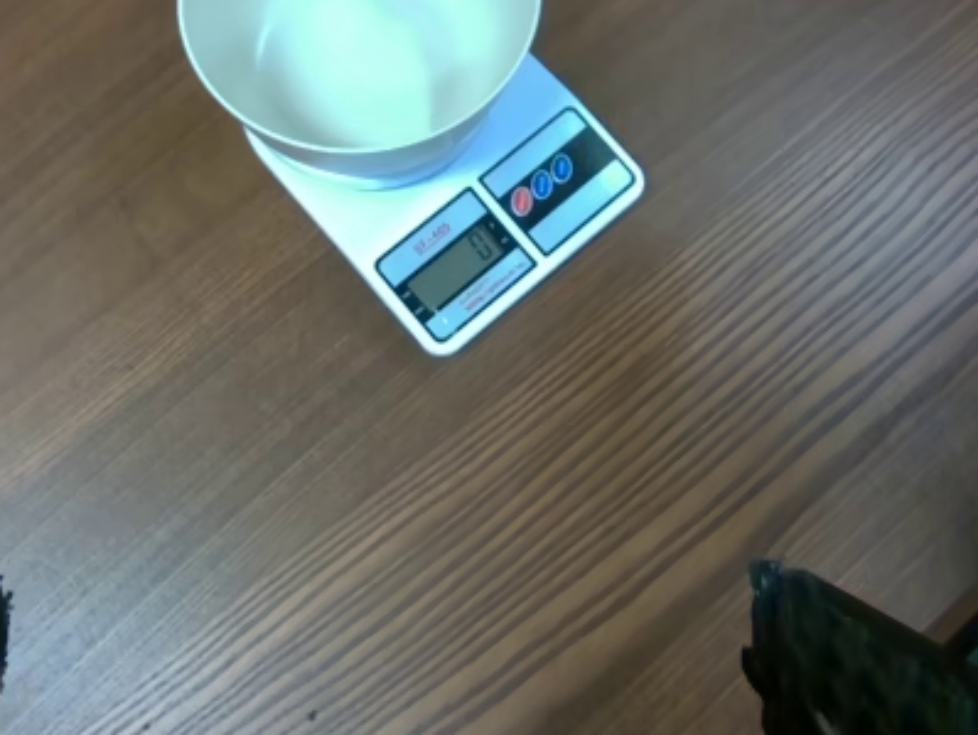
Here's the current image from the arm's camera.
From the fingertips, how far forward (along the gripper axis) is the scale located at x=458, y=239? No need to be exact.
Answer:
32 cm
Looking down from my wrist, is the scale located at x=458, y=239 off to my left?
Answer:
no
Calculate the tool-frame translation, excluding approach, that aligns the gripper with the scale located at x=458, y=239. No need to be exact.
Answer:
right: 3 cm, down: 8 cm
